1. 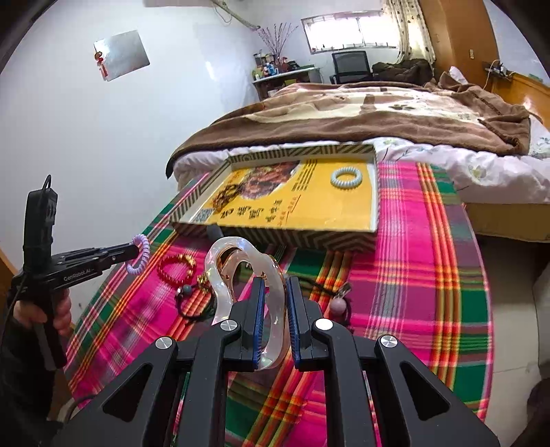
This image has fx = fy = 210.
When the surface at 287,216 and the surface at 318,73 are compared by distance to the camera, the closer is the surface at 287,216.
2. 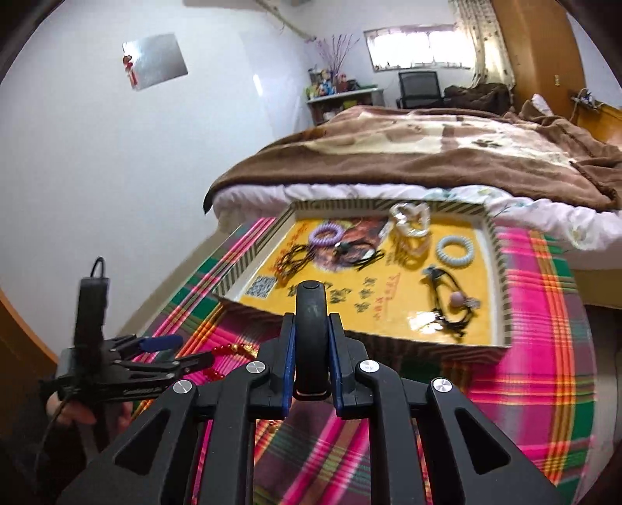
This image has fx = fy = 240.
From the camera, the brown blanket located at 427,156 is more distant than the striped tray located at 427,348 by 47.3 cm.
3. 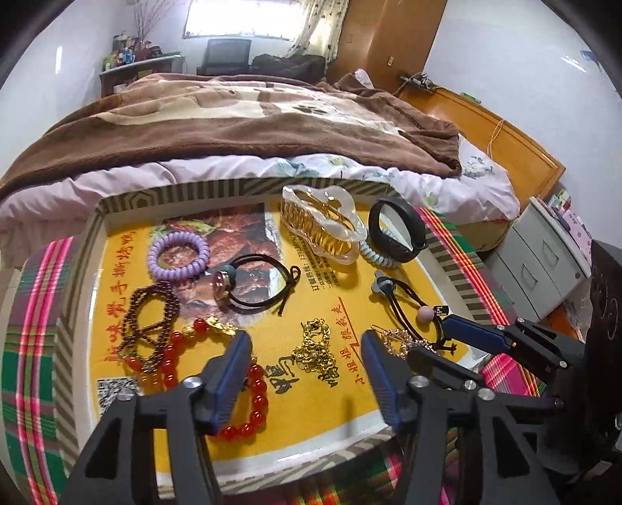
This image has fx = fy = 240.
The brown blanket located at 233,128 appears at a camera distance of 51.0 cm.
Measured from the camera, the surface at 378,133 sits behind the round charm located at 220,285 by 67.0 cm.
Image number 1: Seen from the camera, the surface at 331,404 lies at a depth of 4.2 cm.
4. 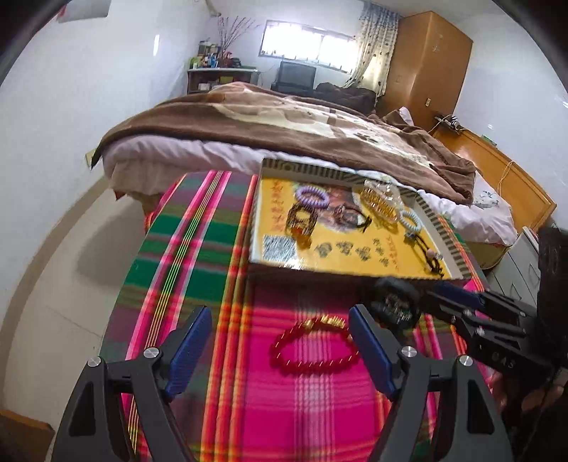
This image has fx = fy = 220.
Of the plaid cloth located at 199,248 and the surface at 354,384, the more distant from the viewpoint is the plaid cloth located at 199,248.
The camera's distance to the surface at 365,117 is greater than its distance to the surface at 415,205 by 117.2 cm.
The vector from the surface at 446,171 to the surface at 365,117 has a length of 98.6 cm.
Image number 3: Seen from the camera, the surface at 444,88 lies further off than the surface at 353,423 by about 116.7 cm.
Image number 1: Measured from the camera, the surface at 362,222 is 25.4 cm away.
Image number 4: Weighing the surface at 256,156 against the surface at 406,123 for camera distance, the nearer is the surface at 256,156.
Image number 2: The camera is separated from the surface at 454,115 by 119.4 cm.
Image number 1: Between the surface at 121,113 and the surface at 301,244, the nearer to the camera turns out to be the surface at 301,244.
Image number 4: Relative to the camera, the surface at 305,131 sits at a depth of 76.7 cm.
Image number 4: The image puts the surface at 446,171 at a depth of 90.9 cm.
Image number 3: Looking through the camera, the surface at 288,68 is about 167.6 cm away.
